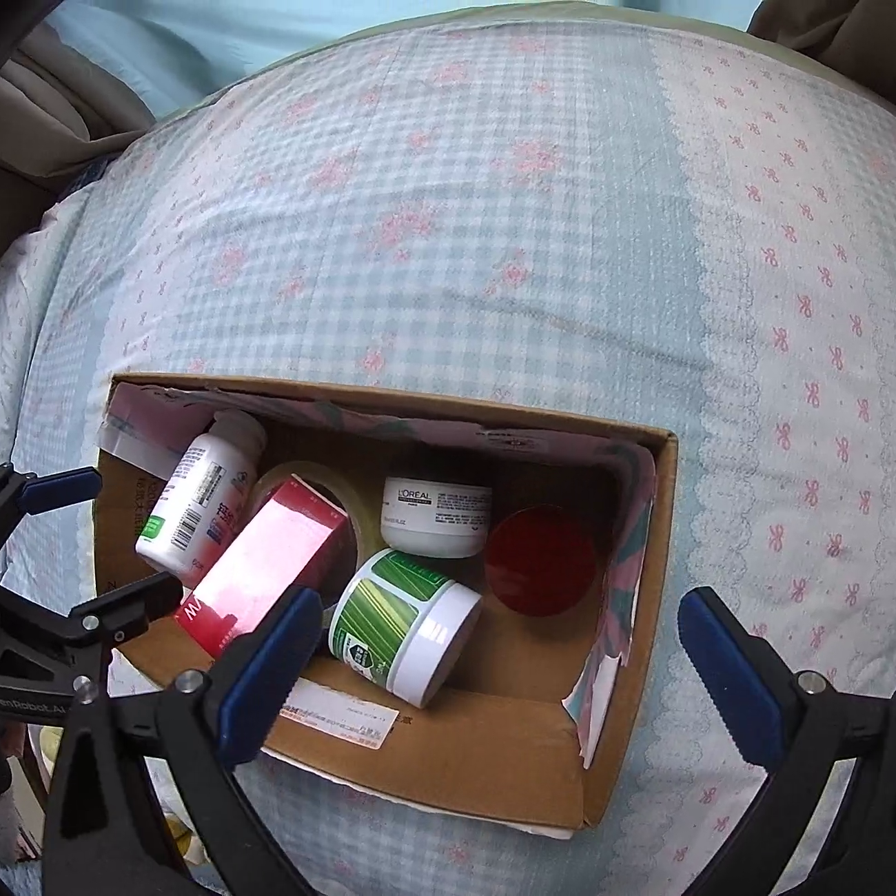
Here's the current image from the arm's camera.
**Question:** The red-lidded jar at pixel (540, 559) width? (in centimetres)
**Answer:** Maybe 5.3cm.

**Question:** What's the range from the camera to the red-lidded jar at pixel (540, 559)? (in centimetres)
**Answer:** Roughly 19.2cm from the viewpoint.

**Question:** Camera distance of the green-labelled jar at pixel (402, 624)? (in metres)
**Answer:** The camera is 0.173m from the green-labelled jar at pixel (402, 624).

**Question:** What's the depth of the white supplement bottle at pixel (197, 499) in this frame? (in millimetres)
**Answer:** Looks like 184mm.

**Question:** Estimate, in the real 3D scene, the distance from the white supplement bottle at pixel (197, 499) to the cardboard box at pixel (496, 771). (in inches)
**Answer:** Straight line: 8.0in.

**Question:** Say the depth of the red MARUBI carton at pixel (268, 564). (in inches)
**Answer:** Close to 7.2in.

